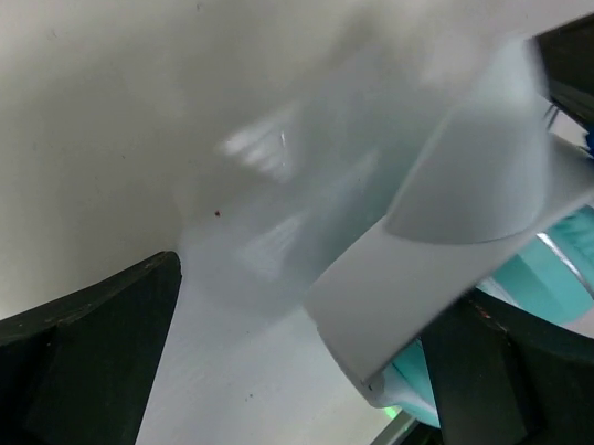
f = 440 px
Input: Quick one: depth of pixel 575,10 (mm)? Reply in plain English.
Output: The camera is 222mm from pixel 575,10.
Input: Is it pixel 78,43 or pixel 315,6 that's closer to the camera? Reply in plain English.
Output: Closer: pixel 78,43
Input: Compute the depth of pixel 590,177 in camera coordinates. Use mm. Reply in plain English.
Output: It's about 120mm away.
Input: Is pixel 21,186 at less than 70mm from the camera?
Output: No.
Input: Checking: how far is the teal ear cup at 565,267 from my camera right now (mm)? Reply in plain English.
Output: Somewhere near 133mm.
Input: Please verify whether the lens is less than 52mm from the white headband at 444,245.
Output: No.
